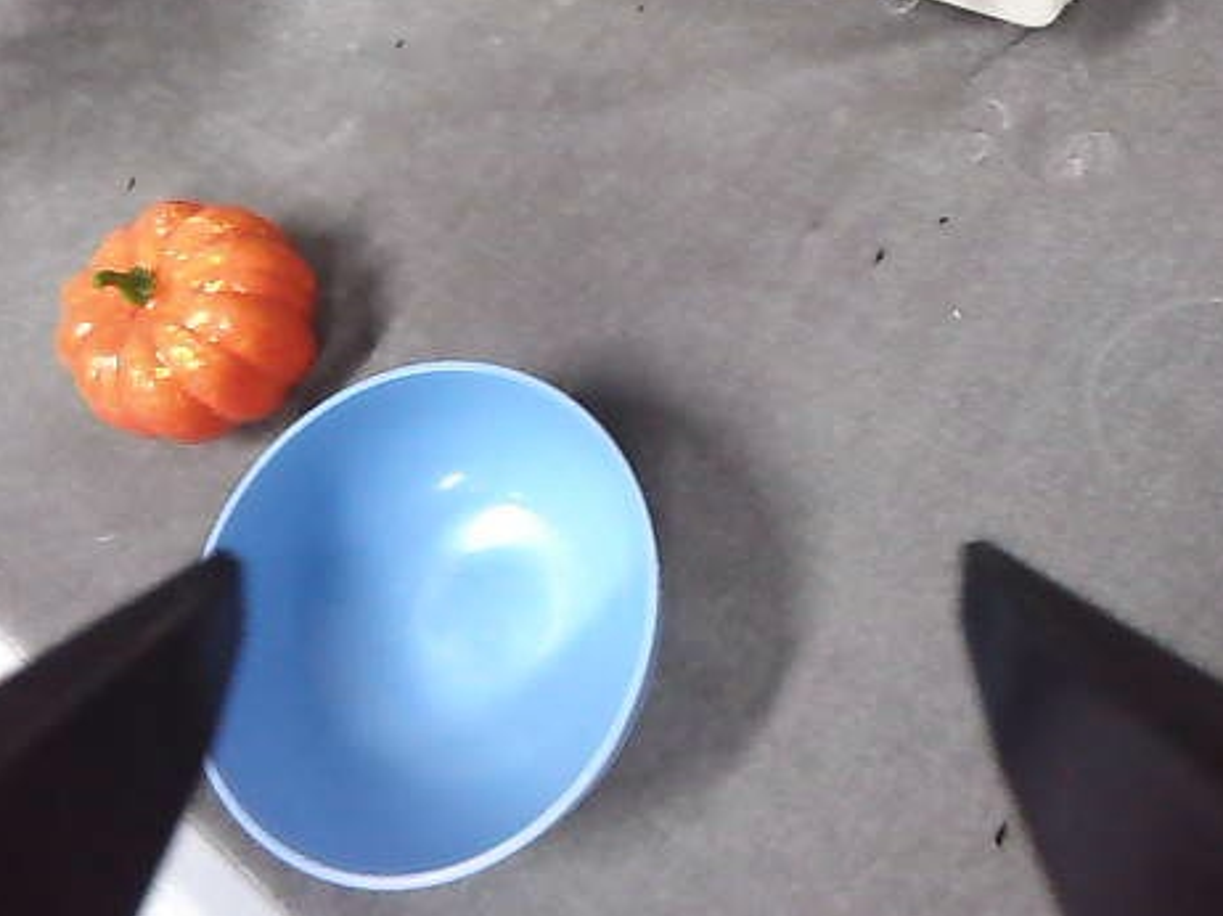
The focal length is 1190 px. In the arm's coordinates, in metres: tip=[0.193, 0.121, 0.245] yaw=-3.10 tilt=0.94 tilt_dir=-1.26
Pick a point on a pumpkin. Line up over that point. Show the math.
Pumpkin: pixel (189, 313)
Going straight down, the gripper lands at: (890, 832)
Gap right in the image ≈ -0.198 m
Gap up in the image ≈ 0.151 m
Image right, in the arm's axes = (cos(yaw), sin(yaw)) = (cos(-3.10), sin(-3.10)) = (-0.999, -0.042)
Image up, in the arm's axes = (-sin(yaw), cos(yaw)) = (0.042, -0.999)
Move = gap right × image right + gap up × image up = -0.198 × (-0.999, -0.042) + 0.151 × (0.042, -0.999) = (0.204, -0.143) m
New position = tip + move = (0.193, 0.121) + (0.204, -0.143) = (0.397, -0.022) m
Distance to move = √(0.204² + (-0.143)²) = 0.249 m
Lined up before the move (within 0.02 m)? 0.249 ≥ 0.02, so no
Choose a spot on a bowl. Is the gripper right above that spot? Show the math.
Bowl: pixel (440, 538)
Going straight down, the gripper lands at: (890, 832)
Gap right in the image ≈ -0.125 m
Gap up in the image ≈ 0.083 m
Image right, in the arm's axes = (cos(yaw), sin(yaw)) = (cos(-3.10), sin(-3.10)) = (-0.999, -0.042)
Image up, in the arm's axes = (-sin(yaw), cos(yaw)) = (0.042, -0.999)
Move = gap right × image right + gap up × image up = -0.125 × (-0.999, -0.042) + 0.083 × (0.042, -0.999) = (0.128, -0.078) m
New position = tip + move = (0.193, 0.121) + (0.128, -0.078) = (0.321, 0.043) m
Distance to move = √(0.128² + (-0.078)²) = 0.150 m
Lined up (within 0.02 m)? 0.150 ≥ 0.02, so no
